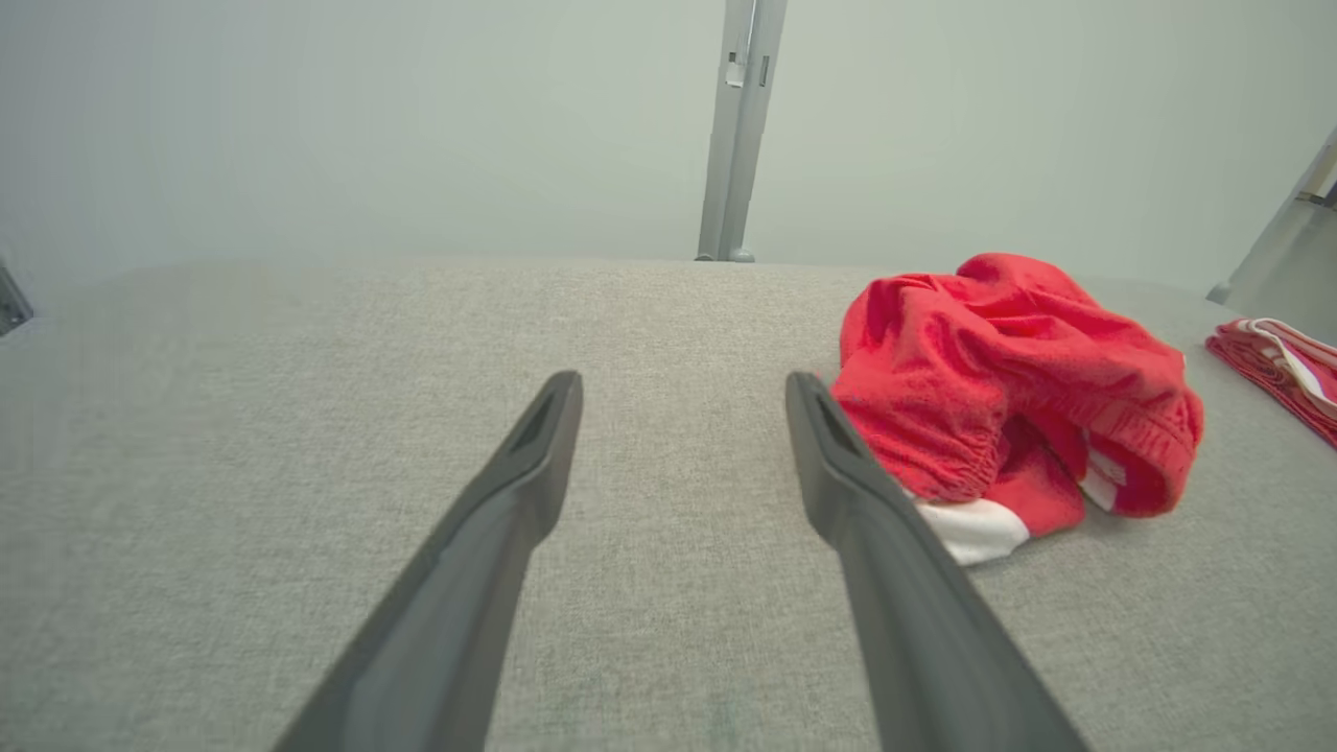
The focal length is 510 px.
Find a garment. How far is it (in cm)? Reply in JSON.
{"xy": [1018, 400], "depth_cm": 19.5}
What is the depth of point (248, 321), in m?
0.310
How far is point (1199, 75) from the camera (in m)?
0.697
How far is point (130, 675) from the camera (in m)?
0.154
